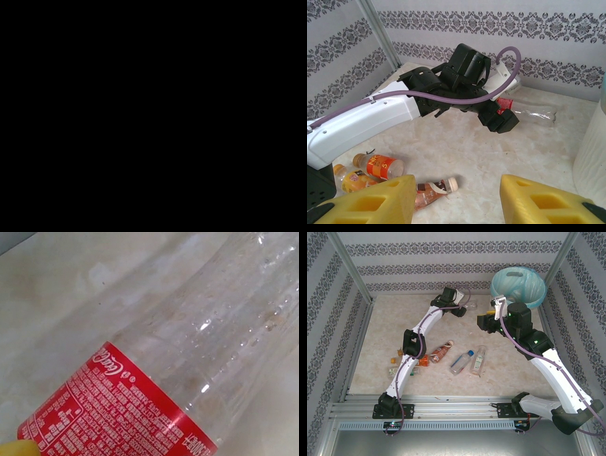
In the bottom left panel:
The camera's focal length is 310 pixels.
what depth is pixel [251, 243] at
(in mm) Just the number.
180
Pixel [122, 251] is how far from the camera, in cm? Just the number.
19.2
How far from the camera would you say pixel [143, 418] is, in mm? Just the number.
95
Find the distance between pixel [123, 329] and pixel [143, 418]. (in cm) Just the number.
8.7
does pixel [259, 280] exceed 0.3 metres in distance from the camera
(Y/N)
N
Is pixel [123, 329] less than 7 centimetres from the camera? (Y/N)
N
